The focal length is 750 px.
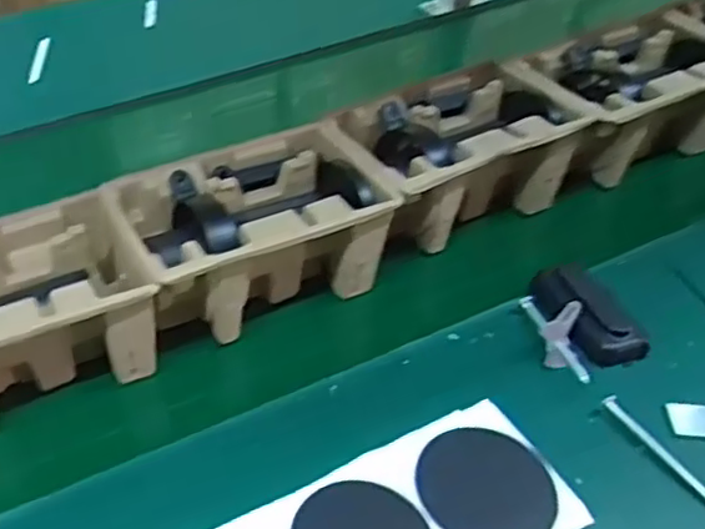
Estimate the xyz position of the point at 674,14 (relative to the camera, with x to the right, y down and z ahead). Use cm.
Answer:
(36.6, -29.1, 97.2)

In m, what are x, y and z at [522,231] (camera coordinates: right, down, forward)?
(0.172, -0.034, 0.836)

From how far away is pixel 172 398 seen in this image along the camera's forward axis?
25.18 inches

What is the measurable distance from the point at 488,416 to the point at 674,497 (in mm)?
140

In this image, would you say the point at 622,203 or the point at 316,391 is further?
the point at 622,203

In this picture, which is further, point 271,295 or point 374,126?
point 374,126

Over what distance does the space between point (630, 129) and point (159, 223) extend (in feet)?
1.584

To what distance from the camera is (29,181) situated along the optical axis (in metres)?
1.027

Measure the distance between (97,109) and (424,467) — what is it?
0.716 metres

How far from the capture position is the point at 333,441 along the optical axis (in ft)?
2.046

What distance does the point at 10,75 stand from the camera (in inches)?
38.93

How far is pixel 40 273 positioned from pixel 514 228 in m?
0.489

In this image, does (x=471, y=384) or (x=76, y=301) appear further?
(x=471, y=384)

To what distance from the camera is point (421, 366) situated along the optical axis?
664 mm

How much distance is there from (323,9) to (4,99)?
761 mm

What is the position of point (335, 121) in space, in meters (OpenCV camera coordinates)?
(-0.020, -0.136, 0.733)

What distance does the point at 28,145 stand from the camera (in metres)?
1.007

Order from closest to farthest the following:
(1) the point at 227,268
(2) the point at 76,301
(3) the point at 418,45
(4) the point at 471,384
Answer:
(2) the point at 76,301, (1) the point at 227,268, (4) the point at 471,384, (3) the point at 418,45

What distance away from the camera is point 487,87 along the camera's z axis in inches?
32.27

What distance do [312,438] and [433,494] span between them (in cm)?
12.3

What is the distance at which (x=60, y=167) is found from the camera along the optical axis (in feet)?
3.443

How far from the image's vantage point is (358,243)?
668mm

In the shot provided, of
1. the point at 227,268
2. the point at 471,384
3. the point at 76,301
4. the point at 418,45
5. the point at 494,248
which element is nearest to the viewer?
the point at 76,301
